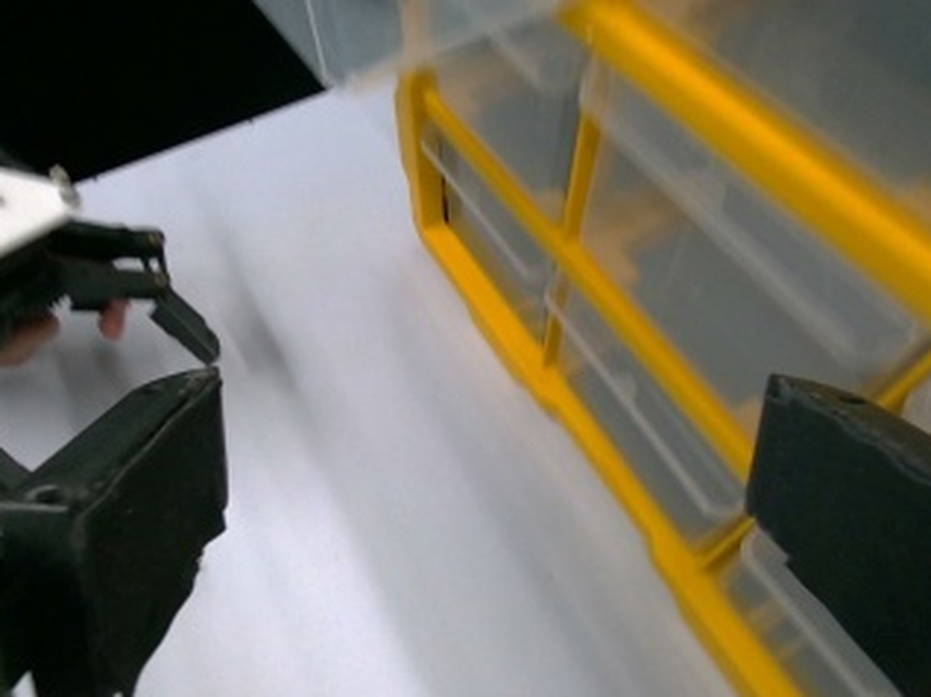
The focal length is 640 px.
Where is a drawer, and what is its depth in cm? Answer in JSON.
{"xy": [695, 484], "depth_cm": 23.3}
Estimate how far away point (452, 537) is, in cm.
31.8
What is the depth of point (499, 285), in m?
0.357
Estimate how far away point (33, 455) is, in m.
0.354
